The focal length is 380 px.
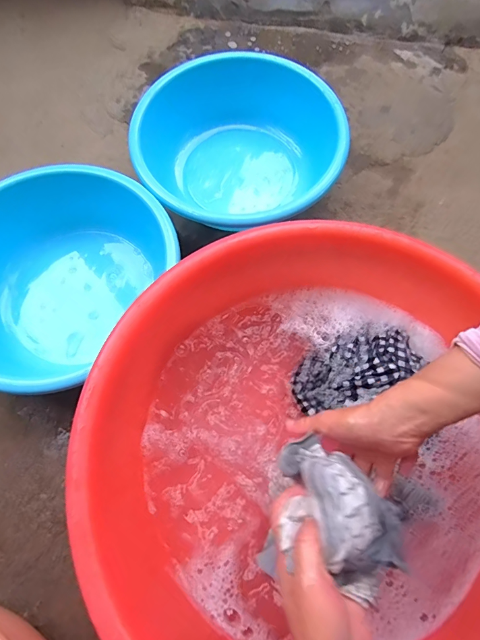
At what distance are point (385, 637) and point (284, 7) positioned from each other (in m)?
1.126

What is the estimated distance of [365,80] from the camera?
0.794 m

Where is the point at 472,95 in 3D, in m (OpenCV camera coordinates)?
(0.474, -0.458, 0.776)

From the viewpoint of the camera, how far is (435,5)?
31.58 inches

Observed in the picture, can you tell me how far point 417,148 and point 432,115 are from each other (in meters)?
0.078

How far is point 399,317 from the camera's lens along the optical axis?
545 mm

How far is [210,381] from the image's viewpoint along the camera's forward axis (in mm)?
531

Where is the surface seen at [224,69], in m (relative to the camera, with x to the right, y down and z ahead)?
(-0.026, -0.423, 0.642)

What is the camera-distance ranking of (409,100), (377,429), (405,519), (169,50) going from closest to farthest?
(377,429) < (405,519) < (409,100) < (169,50)

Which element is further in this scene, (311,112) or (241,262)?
(311,112)

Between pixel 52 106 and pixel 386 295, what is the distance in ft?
2.464

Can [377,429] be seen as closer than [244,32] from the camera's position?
Yes

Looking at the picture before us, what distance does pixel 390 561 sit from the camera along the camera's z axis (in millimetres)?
291

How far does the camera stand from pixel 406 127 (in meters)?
0.746

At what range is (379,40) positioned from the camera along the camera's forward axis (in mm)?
829

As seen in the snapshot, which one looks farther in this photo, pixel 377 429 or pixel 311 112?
pixel 311 112

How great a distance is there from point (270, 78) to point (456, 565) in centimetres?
76.2

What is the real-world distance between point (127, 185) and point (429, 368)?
0.485 meters

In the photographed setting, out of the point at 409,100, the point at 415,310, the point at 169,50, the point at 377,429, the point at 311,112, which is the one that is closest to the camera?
the point at 377,429

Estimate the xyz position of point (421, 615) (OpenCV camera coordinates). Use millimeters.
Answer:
(207, 338, 436)

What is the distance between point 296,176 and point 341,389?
0.406 metres

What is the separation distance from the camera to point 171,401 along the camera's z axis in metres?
0.520

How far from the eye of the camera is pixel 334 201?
0.724 meters
